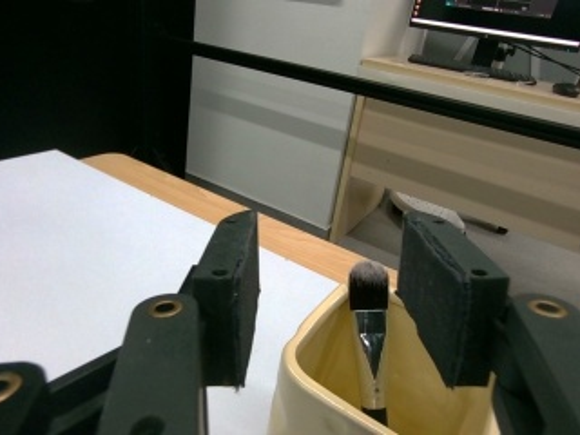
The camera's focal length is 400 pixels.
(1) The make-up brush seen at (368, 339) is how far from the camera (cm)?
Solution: The depth is 19cm.
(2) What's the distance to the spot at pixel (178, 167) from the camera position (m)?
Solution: Around 1.78m.
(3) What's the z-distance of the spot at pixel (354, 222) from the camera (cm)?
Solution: Its depth is about 176cm.
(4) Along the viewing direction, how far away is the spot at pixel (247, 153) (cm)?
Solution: The depth is 171cm.
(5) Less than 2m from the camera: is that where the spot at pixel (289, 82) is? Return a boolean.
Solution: True
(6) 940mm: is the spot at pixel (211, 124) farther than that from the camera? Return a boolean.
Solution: True
